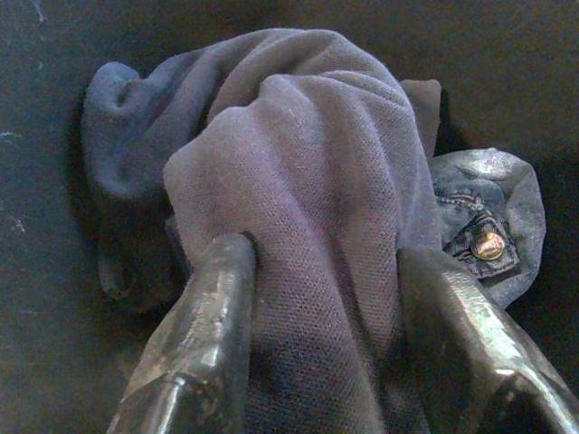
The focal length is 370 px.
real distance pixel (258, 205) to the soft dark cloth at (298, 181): 14 mm
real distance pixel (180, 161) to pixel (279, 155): 37 mm
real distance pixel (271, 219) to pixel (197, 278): 27 mm
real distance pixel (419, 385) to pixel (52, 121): 140 mm
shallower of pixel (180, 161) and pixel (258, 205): Pixel (258, 205)
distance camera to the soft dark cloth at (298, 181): 106 mm
